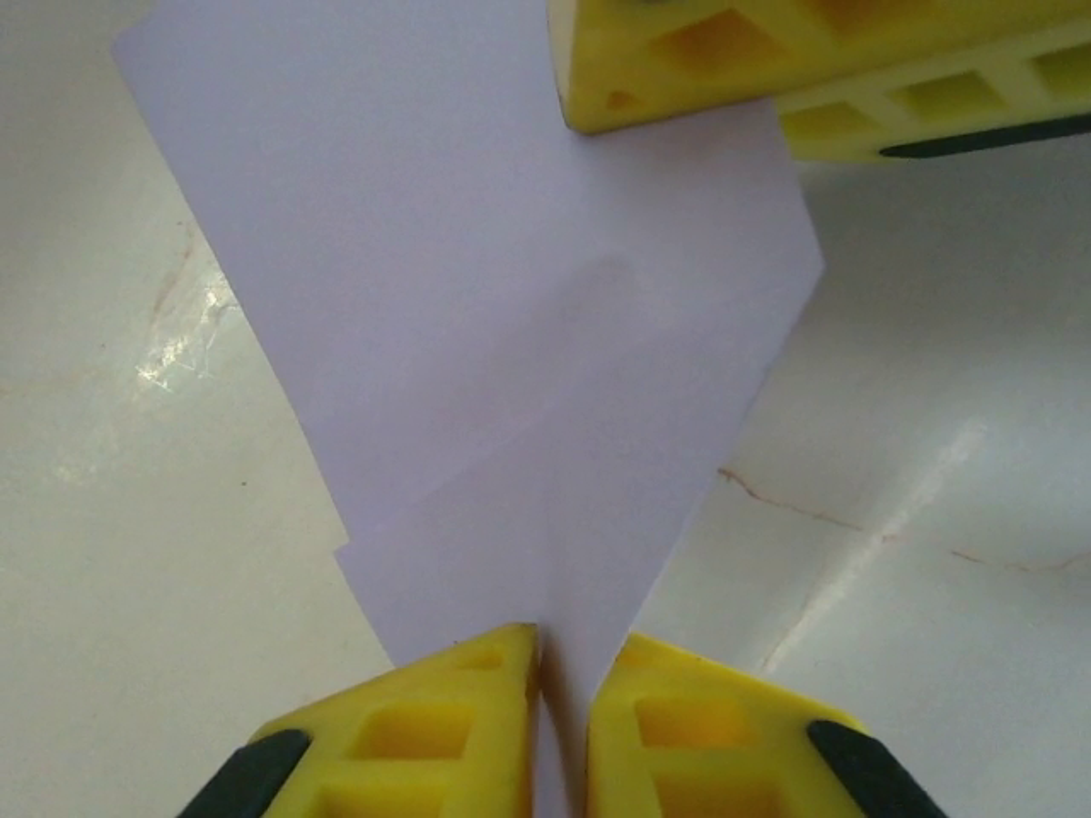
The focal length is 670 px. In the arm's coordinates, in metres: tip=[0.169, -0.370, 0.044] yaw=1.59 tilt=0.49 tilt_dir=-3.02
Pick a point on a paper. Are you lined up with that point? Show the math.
Paper: pixel (520, 322)
Spot straight below the gripper: (557, 657)
Gap right in the picture ≈ -0.005 m
Gap up in the picture ≈ 0.049 m
Picture right, in the arm's axes = (cos(yaw), sin(yaw)) = (cos(1.59), sin(1.59)) = (-0.019, 1.000)
Picture up, in the arm's axes = (-sin(yaw), cos(yaw)) = (-1.000, -0.019)
Move = gap right · picture right + gap up · picture up = -0.005 · (-0.019, 1.000) + 0.049 · (-1.000, -0.019) = (-0.049, -0.006) m
New position = tip + move = (0.169, -0.370) + (-0.049, -0.006) = (0.120, -0.376) m
Distance to move = √((-0.049)² + (-0.006)²) = 0.049 m
Lined up (within 0.02 m)? 0.049 ≥ 0.02, so no
